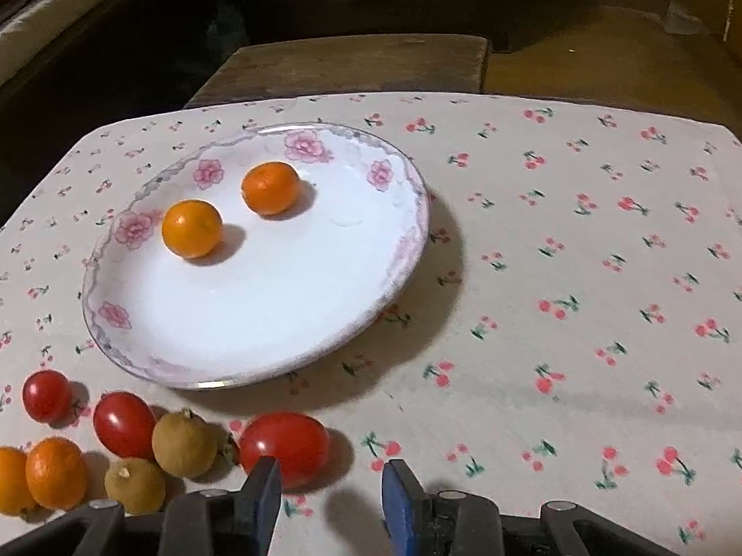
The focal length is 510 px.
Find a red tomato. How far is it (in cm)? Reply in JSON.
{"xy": [288, 437], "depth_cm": 19.1}
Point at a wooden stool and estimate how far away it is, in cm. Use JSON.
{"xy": [341, 64], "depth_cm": 42.5}
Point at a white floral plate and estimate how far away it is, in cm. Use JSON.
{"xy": [288, 287], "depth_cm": 25.8}
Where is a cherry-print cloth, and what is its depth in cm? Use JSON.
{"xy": [600, 333], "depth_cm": 21.0}
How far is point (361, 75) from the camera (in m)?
0.404
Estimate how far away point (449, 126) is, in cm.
31.0
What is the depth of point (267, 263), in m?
0.271
